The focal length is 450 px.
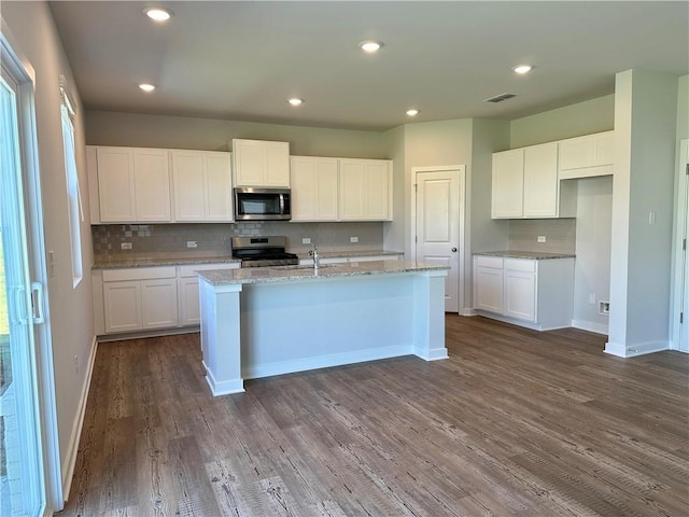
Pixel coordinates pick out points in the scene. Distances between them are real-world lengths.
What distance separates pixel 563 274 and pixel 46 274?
17.2 feet

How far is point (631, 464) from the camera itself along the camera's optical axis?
8.02 feet

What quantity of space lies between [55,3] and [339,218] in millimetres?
4186

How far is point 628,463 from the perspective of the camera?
2455 mm

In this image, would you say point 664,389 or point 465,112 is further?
point 465,112

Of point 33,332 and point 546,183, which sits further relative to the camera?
point 546,183

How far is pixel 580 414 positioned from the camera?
10.1ft

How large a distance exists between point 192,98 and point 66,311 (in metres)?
2.96

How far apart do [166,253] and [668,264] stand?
5642 mm

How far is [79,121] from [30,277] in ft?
10.1

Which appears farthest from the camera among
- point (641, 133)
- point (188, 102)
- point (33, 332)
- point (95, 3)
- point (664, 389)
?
point (188, 102)

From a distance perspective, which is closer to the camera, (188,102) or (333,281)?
(333,281)

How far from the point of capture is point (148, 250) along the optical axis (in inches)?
222

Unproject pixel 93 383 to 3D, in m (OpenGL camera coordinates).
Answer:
(-2.10, -1.05, -3.74)

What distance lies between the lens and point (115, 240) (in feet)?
17.9

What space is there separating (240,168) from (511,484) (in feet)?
15.0

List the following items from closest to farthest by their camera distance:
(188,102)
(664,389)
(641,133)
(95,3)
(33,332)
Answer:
(33,332), (95,3), (664,389), (641,133), (188,102)

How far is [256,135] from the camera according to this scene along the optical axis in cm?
611

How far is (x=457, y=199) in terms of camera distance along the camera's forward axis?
6.20 meters

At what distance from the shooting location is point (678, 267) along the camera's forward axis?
4465 millimetres

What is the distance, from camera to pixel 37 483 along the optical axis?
1953 millimetres

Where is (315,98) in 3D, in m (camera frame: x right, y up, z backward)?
(-0.32, 1.77, -4.95)

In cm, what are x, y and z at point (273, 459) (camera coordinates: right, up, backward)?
(-40, -114, -254)
